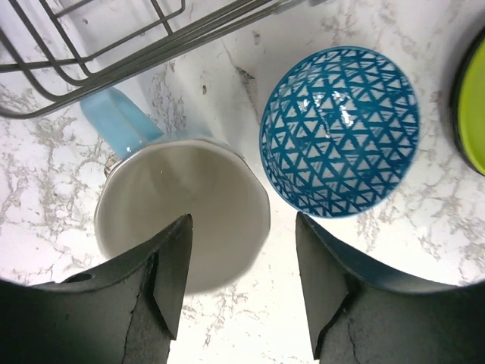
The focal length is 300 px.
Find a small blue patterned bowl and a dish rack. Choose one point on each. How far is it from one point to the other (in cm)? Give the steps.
Small blue patterned bowl: at (339, 136), depth ≈ 25.1 cm
Dish rack: at (83, 71), depth ≈ 21.7 cm
Difference across the image ≈ 20.3 cm
Depth difference = 25.1 - 21.7 = 3.4 cm
Straight-line distance = √(difference across the image² + depth difference²) = √(20.3² + 3.4²) = 20.6 cm
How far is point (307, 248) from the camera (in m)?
0.120
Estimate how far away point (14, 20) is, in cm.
20.3
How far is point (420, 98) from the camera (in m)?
0.267
